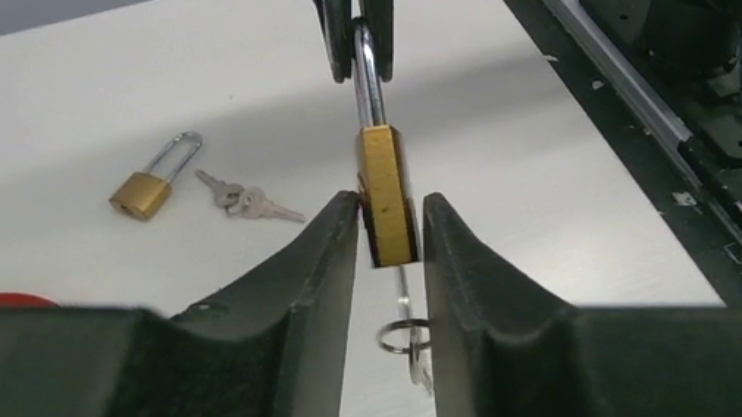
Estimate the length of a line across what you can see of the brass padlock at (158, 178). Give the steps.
True span ≈ 7.4 cm
Endpoints: (126, 213), (199, 135)
Span in the image = √((199 - 126)² + (213 - 135)²) = 107 px
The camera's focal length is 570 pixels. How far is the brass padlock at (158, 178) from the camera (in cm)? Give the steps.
Depth = focal length × true span / span in the image = 570 × 7.4 / 107 = 39.4 cm
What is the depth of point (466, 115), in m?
0.41
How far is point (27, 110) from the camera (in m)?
0.45
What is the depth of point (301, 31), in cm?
48.8
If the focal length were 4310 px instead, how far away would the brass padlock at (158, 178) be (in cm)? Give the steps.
Depth = focal length × true span / span in the image = 4310 × 7.4 / 107 = 298.1 cm
